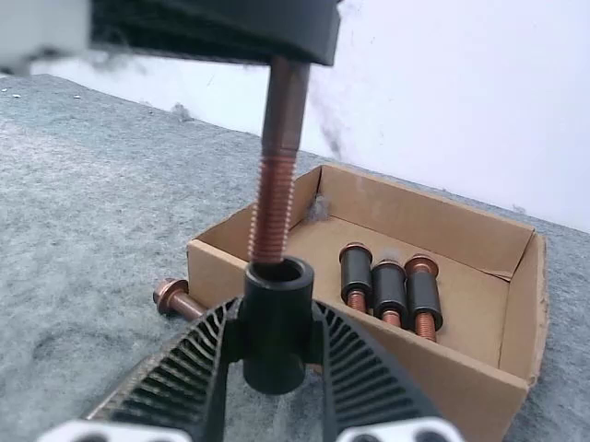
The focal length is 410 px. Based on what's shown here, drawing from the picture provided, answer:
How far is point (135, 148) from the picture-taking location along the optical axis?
41.9 cm

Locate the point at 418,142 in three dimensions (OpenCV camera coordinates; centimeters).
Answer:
(12.0, -8.3, 43.5)

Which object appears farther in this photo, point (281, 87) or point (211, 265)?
point (211, 265)

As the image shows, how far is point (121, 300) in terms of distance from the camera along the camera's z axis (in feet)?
0.710

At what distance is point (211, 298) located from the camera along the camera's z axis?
0.675ft

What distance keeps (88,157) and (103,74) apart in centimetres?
27.7

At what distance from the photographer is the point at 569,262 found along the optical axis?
0.330 metres

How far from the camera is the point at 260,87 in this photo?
1.615 ft

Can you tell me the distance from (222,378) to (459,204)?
234 mm

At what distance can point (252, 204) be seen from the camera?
0.824 ft

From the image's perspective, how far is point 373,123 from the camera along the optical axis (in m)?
0.449

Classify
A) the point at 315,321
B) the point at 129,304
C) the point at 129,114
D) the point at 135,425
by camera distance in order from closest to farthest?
the point at 135,425, the point at 315,321, the point at 129,304, the point at 129,114

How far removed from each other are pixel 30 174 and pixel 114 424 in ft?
1.089

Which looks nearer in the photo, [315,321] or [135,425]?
[135,425]

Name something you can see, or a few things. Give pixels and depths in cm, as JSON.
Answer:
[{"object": "black sleeve", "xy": [275, 334], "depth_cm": 11.1}, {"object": "box", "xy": [424, 222], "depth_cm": 29.9}, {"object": "loose copper bolt", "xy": [173, 296], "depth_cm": 20.9}]

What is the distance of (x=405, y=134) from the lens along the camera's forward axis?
439mm

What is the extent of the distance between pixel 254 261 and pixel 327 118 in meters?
0.383

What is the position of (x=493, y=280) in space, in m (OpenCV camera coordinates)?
(0.128, 0.040, 0.282)
